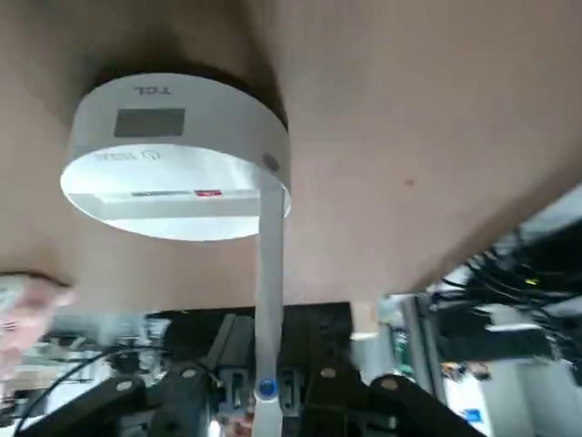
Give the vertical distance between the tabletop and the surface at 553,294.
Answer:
approx. 59 millimetres
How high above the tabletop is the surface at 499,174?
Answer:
approx. 0 millimetres
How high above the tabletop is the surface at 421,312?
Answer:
approx. 37 millimetres
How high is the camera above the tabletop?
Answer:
approx. 131 millimetres
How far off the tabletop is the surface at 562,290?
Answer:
approx. 56 millimetres
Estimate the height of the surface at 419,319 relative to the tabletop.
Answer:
approx. 48 millimetres
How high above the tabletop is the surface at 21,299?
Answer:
approx. 33 millimetres
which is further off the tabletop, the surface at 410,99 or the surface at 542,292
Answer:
the surface at 542,292
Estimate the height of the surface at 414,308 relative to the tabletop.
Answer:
approx. 27 millimetres
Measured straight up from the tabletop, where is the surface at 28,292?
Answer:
approx. 25 millimetres
